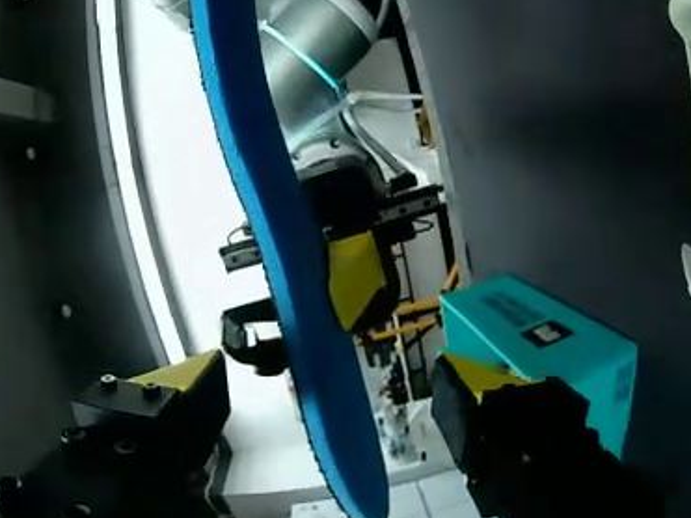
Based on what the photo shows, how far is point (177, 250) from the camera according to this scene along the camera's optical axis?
314.6 cm

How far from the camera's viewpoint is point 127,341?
290.4cm

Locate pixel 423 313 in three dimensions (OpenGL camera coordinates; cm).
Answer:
(59.9, -43.0, -297.5)

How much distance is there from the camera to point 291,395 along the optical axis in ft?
11.424

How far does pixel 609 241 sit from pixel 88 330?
3.521 metres

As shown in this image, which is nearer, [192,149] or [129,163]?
[129,163]

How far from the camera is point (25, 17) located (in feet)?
6.661

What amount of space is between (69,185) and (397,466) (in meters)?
3.604

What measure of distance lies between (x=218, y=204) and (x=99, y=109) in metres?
1.267

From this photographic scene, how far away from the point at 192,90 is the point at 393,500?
3771 mm

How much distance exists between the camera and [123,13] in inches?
104.27

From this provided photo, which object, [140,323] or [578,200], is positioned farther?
[140,323]

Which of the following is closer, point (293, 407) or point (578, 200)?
point (578, 200)

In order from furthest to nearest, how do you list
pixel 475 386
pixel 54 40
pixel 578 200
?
pixel 54 40 > pixel 578 200 > pixel 475 386

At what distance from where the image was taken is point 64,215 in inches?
102.95

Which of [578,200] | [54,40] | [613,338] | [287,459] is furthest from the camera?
[287,459]

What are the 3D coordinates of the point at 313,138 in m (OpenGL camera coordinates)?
(-0.028, 0.106, -0.337)

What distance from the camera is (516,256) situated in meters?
0.642

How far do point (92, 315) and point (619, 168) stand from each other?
3492 millimetres

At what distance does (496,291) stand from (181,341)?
128.97 inches

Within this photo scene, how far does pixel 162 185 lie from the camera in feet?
9.921

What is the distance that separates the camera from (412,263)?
3307 mm

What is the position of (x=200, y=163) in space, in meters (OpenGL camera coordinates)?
(-1.189, 0.764, -2.992)
